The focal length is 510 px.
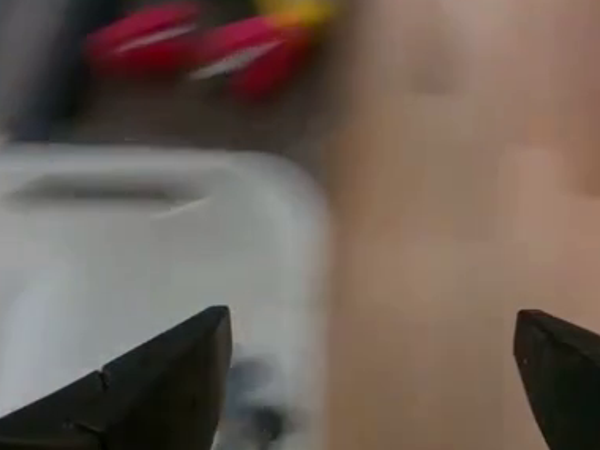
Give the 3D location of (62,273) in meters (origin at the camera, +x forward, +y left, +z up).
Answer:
(0.220, 0.100, -0.021)

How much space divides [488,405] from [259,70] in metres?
0.177

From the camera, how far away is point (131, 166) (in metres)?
0.171

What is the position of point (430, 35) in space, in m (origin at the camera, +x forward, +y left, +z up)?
(0.261, -0.067, 0.096)

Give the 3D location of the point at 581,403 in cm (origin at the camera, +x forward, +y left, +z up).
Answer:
(8.0, -4.6, -2.9)

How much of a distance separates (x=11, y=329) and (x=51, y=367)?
0.023m

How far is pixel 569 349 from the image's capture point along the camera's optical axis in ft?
0.272

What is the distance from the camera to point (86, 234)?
21.3cm

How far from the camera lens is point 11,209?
0.635ft

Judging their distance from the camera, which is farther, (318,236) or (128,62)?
(128,62)

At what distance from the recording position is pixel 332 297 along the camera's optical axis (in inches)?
8.49

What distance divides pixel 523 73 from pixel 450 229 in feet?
0.304

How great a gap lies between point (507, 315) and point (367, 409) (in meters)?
0.071

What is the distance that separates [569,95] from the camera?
0.244 m

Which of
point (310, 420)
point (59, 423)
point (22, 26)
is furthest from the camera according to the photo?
point (22, 26)

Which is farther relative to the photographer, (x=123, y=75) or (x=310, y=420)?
(x=123, y=75)

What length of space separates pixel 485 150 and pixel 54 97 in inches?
7.77

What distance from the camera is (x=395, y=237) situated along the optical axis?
22.3 cm

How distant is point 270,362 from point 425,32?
18.1 centimetres

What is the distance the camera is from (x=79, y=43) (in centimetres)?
25.1

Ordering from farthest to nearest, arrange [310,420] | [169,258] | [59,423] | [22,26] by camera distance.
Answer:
1. [22,26]
2. [169,258]
3. [310,420]
4. [59,423]

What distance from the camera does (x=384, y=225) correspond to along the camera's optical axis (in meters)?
0.226

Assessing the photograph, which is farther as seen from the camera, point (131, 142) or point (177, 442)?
point (131, 142)
